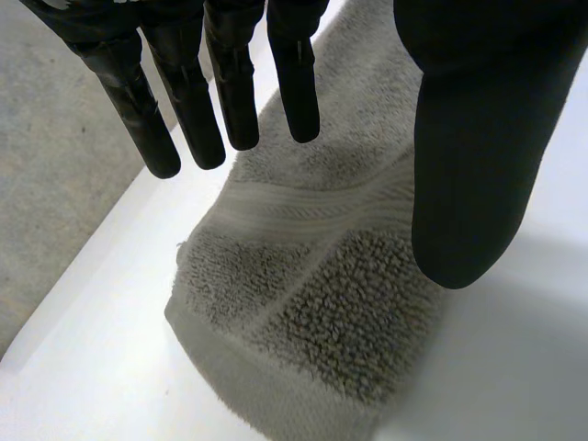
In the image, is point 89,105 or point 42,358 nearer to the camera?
point 42,358

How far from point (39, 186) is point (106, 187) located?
88mm

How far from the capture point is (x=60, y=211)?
54.0 centimetres

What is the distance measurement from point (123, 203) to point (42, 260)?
14.6 centimetres

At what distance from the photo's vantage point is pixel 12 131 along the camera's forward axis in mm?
491

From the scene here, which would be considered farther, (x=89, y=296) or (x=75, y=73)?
(x=75, y=73)

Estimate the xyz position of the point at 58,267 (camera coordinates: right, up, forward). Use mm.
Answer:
(-365, -68, 551)

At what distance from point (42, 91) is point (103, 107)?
77mm

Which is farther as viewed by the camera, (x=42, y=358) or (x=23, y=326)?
(x=23, y=326)

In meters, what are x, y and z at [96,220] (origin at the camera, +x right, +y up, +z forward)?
(-0.314, 0.006, 0.569)

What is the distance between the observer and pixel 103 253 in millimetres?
468

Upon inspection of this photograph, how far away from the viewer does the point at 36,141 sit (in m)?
0.508

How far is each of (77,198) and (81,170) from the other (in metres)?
0.044

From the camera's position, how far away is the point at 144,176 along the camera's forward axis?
1.824 ft

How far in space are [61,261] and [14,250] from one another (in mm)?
60

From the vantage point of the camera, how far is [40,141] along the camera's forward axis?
1.675 feet

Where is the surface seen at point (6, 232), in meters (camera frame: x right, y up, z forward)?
(-0.410, -0.013, 0.508)

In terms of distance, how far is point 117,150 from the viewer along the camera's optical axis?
1.861ft

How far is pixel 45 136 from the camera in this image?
51.2cm

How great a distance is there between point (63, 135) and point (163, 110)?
0.498 feet

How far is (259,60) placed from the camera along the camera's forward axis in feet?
1.770
